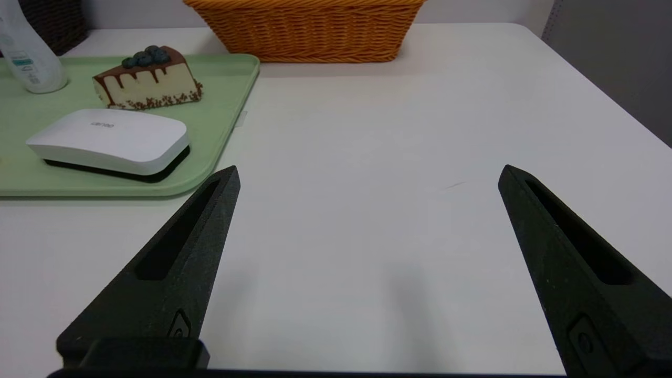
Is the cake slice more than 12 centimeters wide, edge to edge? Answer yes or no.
No.

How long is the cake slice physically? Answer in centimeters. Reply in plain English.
Probably 9.3 centimeters.

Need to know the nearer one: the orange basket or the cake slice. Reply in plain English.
That would be the cake slice.

